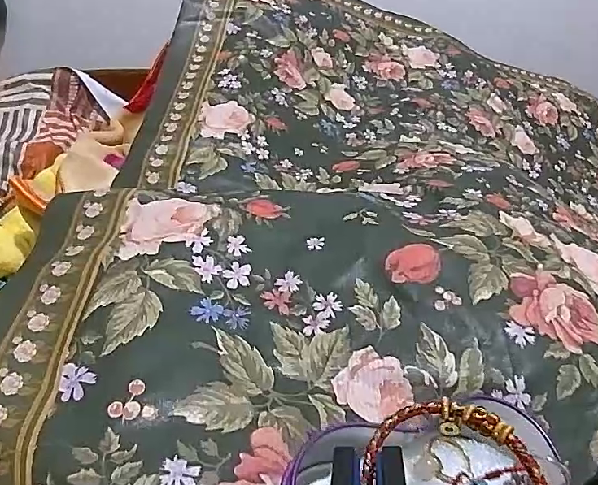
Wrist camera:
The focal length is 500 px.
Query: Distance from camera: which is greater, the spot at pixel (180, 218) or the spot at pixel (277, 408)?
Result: spot at pixel (180, 218)
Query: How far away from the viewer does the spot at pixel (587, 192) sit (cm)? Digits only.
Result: 63
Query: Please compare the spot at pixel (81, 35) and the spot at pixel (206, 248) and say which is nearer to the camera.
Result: spot at pixel (206, 248)
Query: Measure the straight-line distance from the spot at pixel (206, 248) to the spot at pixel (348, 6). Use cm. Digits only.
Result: 62
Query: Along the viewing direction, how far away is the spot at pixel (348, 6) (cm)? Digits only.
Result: 72
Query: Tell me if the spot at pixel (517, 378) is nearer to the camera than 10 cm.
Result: No
